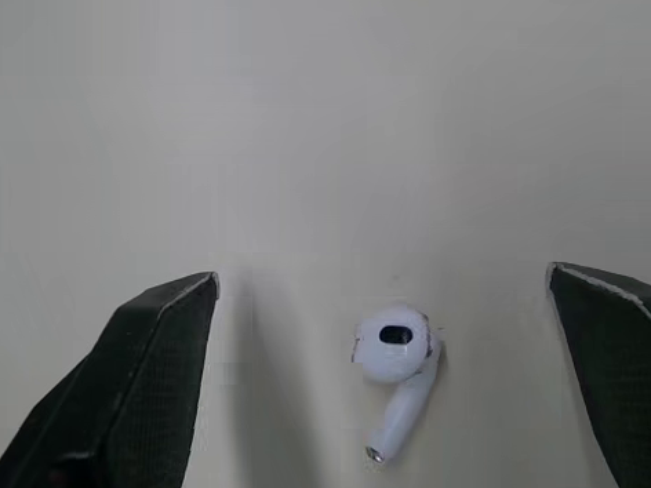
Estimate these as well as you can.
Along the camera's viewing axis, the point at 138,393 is 67 mm out.
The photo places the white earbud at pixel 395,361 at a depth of 98 mm.
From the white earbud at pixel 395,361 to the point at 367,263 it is 22 mm.
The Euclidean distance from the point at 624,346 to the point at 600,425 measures 18 mm.
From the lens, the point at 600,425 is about 85 mm away.
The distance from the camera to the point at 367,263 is 111 mm.
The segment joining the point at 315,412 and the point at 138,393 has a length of 52 mm.
